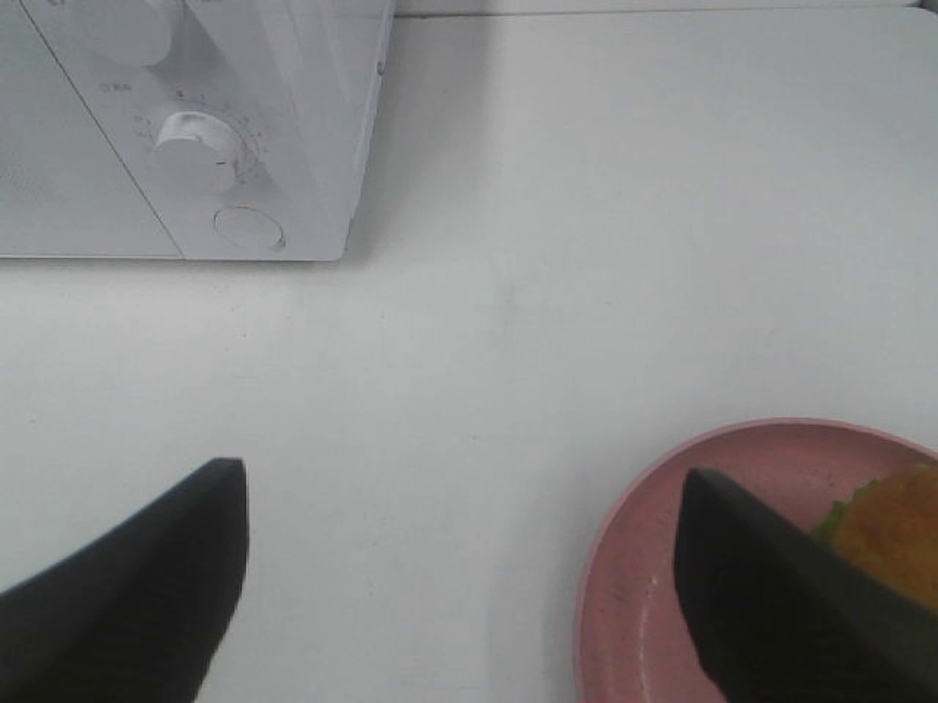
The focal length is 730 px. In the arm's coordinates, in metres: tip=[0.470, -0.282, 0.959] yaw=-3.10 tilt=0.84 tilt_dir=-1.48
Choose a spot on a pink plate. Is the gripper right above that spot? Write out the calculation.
Pink plate: pixel (636, 585)
Where the gripper would land: (485, 633)
Offset right in the picture ≈ 0.067 m
Offset up in the picture ≈ 0.019 m
Picture right, in the arm's axes = (cos(yaw), sin(yaw)) = (cos(-3.10), sin(-3.10)) = (-0.999, -0.042)
Picture up, in the arm's axes = (-sin(yaw), cos(yaw)) = (0.042, -0.999)
Move = offset right × picture right + offset up × picture up = 0.067 × (-0.999, -0.042) + 0.019 × (0.042, -0.999) = (-0.066, -0.022) m
Goal = tip + move = (0.470, -0.282) + (-0.066, -0.022) = (0.404, -0.304) m
Length of the move = √((-0.066)² + (-0.022)²) = 0.070 m
Lined up (within 0.02 m)? 0.070 ≥ 0.02, so no
